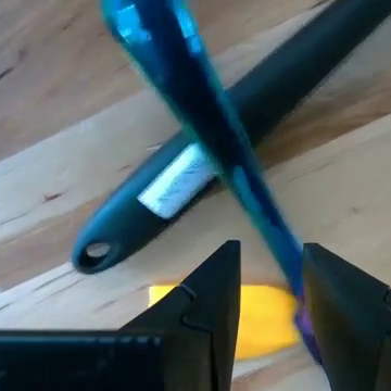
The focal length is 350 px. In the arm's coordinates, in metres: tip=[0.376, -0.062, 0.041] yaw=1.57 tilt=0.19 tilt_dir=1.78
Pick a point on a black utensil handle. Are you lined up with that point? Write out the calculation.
Black utensil handle: at (132, 207)
Spot straight below the gripper: (254, 235)
Gap right in the image ≈ -0.042 m
Gap up in the image ≈ 0.012 m
Image right, in the arm's axes = (cos(yaw), sin(yaw)) = (cos(1.57), sin(1.57)) = (0.001, 1.000)
Image up, in the arm's axes = (-sin(yaw), cos(yaw)) = (-1.000, 0.001)
Move = gap right · image right + gap up · image up = -0.042 · (0.001, 1.000) + 0.012 · (-1.000, 0.001) = (-0.012, -0.042) m
Goal = tip + move = (0.376, -0.062) + (-0.012, -0.042) = (0.364, -0.104) m
Length of the move = √((-0.012)² + (-0.042)²) = 0.044 m
Lined up (within 0.02 m)? 0.044 ≥ 0.02, so no
